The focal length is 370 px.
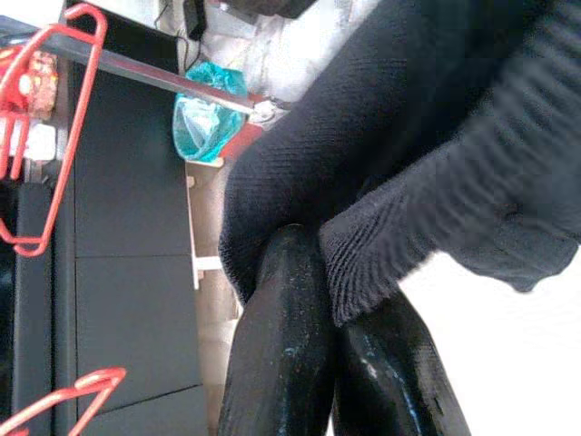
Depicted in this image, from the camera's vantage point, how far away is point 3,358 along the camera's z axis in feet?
2.782

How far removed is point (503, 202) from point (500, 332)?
2.179 ft

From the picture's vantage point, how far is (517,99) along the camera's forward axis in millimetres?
67

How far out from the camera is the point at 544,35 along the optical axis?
0.202 ft

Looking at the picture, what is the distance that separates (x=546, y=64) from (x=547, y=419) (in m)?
0.715

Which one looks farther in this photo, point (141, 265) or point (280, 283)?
point (141, 265)

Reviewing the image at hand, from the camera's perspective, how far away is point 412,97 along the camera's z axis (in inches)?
3.43

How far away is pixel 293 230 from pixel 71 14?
429mm

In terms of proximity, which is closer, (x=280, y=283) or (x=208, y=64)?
(x=280, y=283)

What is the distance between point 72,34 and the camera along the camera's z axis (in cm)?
38.9

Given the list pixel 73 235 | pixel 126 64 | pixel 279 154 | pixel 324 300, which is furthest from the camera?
pixel 73 235

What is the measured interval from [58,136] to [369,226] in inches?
44.00

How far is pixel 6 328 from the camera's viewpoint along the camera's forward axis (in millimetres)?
882

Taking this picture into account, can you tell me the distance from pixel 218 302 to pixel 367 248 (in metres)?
1.224

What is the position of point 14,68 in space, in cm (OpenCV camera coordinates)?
(-28.9, -15.3, 37.8)

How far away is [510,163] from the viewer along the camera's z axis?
70mm

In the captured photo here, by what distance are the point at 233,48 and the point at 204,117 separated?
0.401 m

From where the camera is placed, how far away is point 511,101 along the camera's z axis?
0.068 m

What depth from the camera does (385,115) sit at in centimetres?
8.7

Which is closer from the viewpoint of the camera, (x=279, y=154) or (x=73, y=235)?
(x=279, y=154)

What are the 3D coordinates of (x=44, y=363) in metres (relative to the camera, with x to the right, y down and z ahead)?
(-0.585, 0.347, 0.860)

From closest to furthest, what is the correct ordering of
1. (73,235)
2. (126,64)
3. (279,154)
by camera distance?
1. (279,154)
2. (126,64)
3. (73,235)

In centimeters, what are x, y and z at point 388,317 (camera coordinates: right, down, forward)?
(1.6, 1.7, 6.0)
